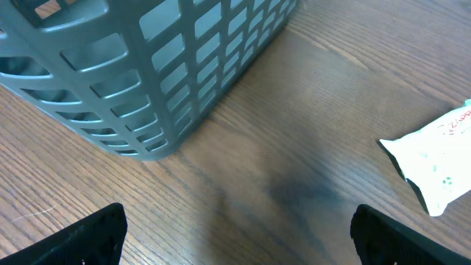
1. how much to move the arm left or right and up or down so it lines up with the basket seen at 126,65
(in cm) Roughly is fine. Leave out the unit. Count right and up as positive.
-5, +5
2. How far forward, along the gripper's axis, is the basket seen at 126,65 from the tips of the jaws, in cm? Roughly is fine. Leave out the unit.
5
